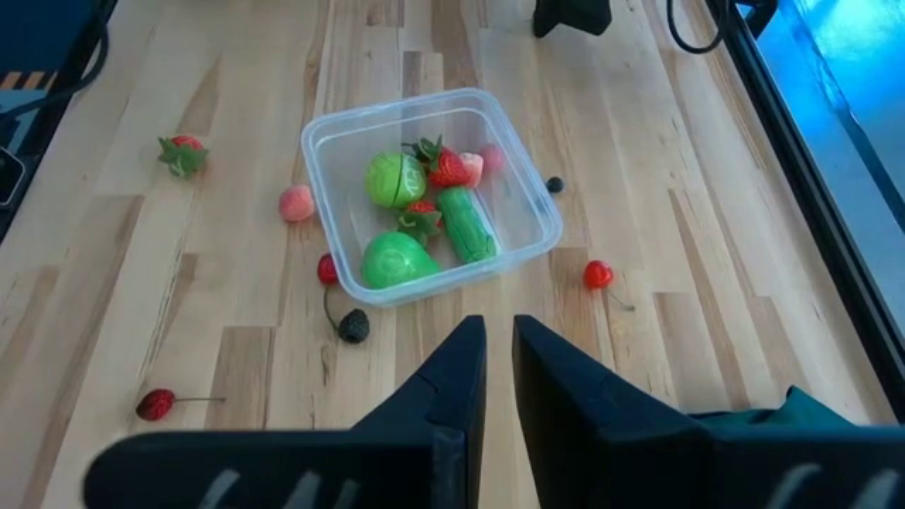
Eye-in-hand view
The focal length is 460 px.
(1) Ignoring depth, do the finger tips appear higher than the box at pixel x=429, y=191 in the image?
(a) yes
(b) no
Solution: b
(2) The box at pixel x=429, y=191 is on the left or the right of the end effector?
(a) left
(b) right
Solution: a
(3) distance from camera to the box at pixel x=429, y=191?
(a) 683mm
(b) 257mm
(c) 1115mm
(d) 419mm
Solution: d
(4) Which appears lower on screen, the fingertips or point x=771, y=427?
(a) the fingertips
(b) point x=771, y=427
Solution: b
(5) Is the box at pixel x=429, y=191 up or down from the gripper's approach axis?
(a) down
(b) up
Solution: a
